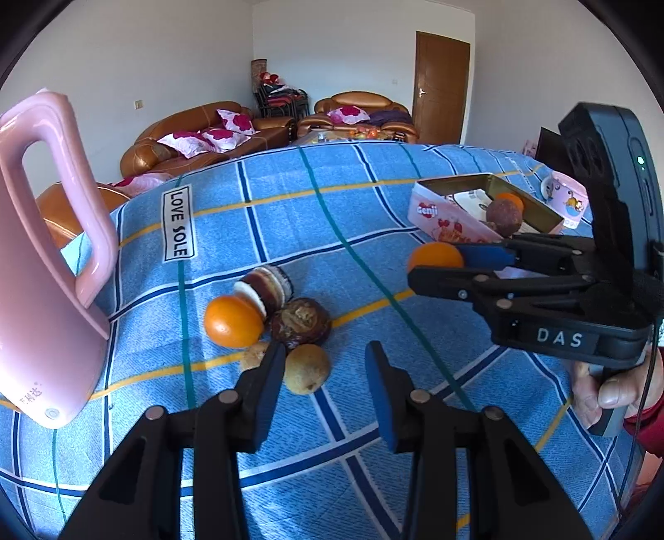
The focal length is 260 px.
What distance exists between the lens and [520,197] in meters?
0.290

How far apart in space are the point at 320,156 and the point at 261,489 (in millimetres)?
333

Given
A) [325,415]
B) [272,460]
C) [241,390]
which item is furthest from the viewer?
[325,415]

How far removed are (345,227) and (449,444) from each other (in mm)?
231

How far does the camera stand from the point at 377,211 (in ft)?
0.936

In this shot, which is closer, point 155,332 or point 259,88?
point 155,332

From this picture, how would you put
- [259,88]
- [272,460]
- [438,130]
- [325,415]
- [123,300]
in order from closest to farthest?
1. [272,460]
2. [325,415]
3. [123,300]
4. [259,88]
5. [438,130]

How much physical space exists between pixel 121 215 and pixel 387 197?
32.6 centimetres

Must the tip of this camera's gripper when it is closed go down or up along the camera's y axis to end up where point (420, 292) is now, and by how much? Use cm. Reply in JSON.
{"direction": "up", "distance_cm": 3.0}

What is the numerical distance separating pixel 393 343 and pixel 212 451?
135 mm

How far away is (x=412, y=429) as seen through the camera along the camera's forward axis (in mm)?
68

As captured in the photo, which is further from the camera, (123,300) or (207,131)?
(207,131)

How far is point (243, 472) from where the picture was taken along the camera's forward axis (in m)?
0.103

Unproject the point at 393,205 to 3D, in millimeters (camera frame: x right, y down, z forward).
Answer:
(86, -97, 296)

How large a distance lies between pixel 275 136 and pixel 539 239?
9.777ft

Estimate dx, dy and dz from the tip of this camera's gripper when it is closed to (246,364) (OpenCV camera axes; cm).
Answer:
(-4.5, 1.2, 0.7)

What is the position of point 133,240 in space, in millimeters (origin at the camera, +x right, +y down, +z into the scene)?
(-202, -46, 210)

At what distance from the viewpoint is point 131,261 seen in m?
0.203

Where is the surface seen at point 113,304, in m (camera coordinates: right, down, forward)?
(-0.207, 0.020, 0.185)

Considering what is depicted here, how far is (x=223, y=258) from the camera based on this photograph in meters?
0.220

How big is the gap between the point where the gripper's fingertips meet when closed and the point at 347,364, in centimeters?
3.3

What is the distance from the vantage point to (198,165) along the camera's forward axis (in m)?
1.529

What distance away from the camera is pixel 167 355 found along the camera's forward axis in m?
0.150

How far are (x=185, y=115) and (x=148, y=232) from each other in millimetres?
2691

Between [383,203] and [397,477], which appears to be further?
[383,203]

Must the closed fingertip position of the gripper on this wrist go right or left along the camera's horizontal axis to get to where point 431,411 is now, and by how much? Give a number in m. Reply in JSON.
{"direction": "right", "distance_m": 0.035}

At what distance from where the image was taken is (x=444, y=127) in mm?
3369
